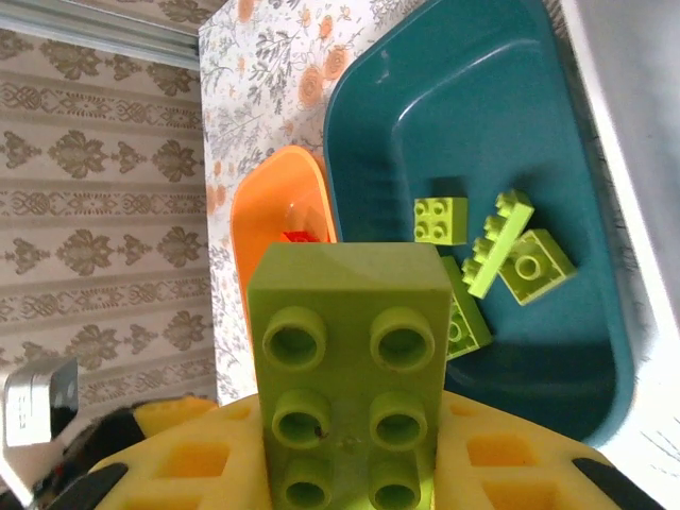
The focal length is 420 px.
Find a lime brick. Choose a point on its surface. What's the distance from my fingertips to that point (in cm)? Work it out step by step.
Where the fingertips would meet: at (348, 412), depth ≈ 9.3 cm
Lime brick: at (351, 318), depth ≈ 7.0 cm
Forward = object depth - fingertip depth = 7.0 - 9.3 = -2.3 cm
Right of the fingertips ≈ 0.0 cm
Down from the fingertips ≈ -2.5 cm
Total distance = √(forward² + right² + down²) = √((-2.3)² + 0.0² + (-2.5)²) = 3.4 cm
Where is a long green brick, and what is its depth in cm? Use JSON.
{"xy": [504, 227], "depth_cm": 23.5}
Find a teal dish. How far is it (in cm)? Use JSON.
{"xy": [454, 108], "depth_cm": 28.6}
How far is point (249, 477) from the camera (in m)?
0.066
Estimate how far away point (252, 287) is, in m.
0.069
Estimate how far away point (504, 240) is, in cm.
23.7
